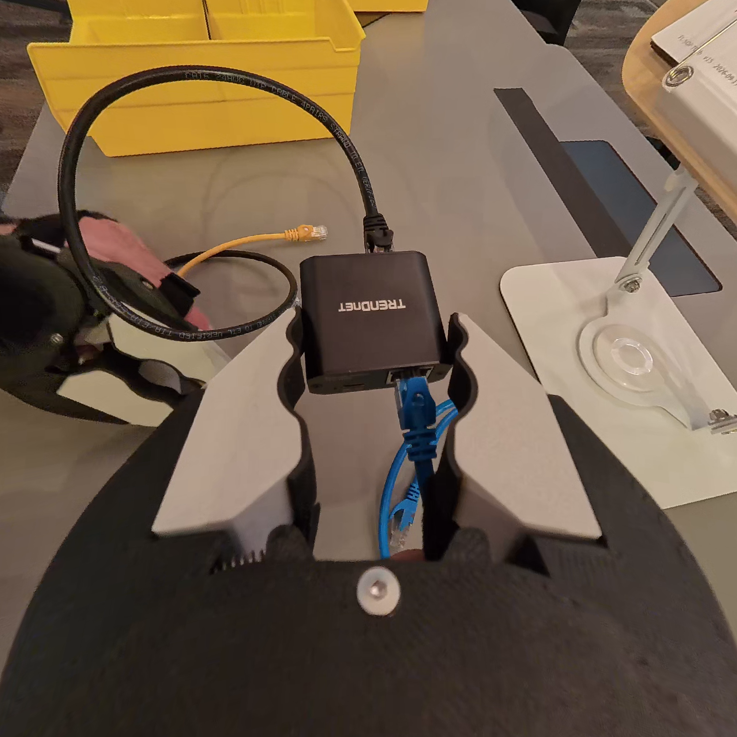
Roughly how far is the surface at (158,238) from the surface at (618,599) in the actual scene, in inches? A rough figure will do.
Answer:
Just about 16 in.
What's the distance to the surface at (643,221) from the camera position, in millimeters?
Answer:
Its depth is about 389 mm.
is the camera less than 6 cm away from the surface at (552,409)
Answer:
No.
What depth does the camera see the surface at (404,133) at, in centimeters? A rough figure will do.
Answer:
It's roughly 43 cm from the lens.
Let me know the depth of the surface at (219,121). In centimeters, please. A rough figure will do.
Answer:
36 cm.
